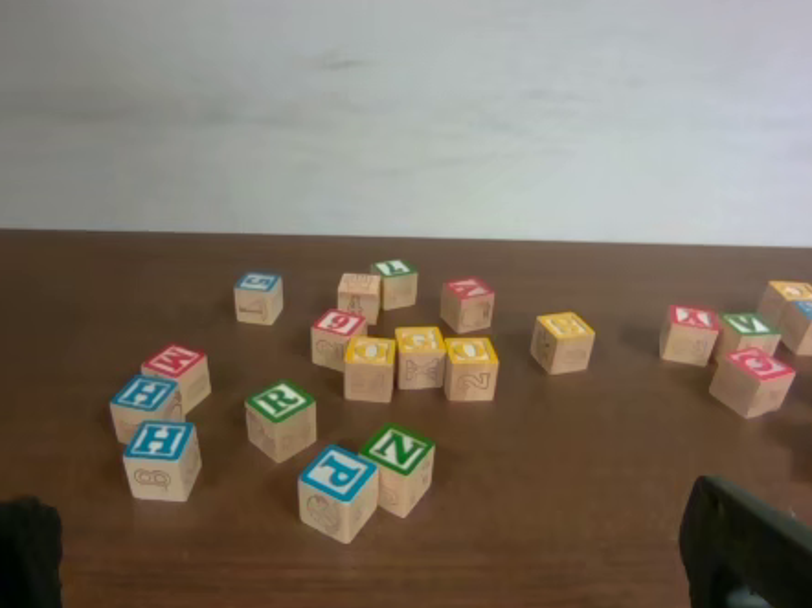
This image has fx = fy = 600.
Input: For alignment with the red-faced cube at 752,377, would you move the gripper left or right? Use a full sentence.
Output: The lateral correction needed for the red-faced cube at 752,377 is to the right.
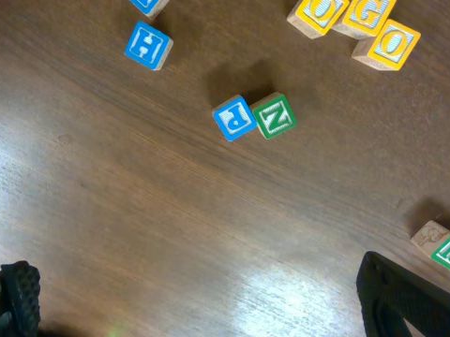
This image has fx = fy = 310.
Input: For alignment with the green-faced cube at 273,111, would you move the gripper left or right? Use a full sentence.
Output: The lateral correction needed for the green-faced cube at 273,111 is to the right.
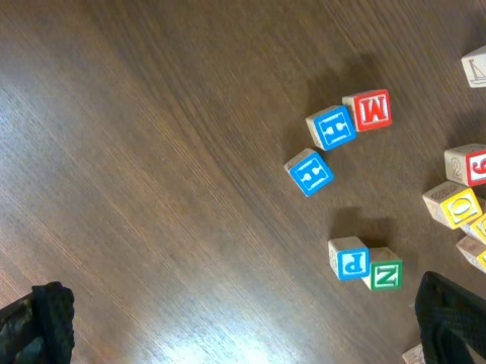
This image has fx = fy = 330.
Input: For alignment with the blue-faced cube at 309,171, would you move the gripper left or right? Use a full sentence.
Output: The lateral correction needed for the blue-faced cube at 309,171 is to the right.
